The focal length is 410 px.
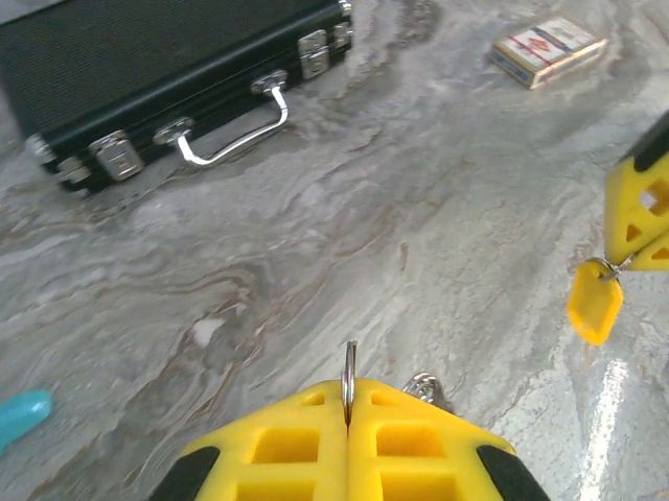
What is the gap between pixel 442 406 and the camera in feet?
0.803

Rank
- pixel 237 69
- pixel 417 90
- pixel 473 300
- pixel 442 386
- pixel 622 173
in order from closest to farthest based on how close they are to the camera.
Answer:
pixel 622 173, pixel 442 386, pixel 473 300, pixel 237 69, pixel 417 90

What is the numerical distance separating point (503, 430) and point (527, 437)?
0.044 feet

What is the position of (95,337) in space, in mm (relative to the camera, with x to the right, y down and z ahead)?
(-171, 61, 285)

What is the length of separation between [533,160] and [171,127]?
0.986 feet

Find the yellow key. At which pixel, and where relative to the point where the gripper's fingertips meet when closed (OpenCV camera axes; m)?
(594,301), offset (0.104, -0.014, 0.075)

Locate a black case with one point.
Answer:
(157, 62)

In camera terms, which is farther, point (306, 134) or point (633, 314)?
point (306, 134)

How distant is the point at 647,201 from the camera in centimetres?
13.9

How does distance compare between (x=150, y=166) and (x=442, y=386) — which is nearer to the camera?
(x=442, y=386)

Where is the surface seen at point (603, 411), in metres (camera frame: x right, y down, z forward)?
(0.154, 0.094, 0.236)

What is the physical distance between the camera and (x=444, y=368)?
0.256 meters

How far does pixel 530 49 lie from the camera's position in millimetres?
379

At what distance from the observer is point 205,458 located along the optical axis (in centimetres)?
6.2

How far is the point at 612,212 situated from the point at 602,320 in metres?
0.048

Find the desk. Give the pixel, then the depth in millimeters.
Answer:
[418, 208], 320 millimeters

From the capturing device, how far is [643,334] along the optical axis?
25.7 cm

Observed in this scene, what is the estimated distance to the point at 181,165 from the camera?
36.3 centimetres

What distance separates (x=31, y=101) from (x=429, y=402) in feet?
1.220

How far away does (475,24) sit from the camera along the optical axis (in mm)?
436
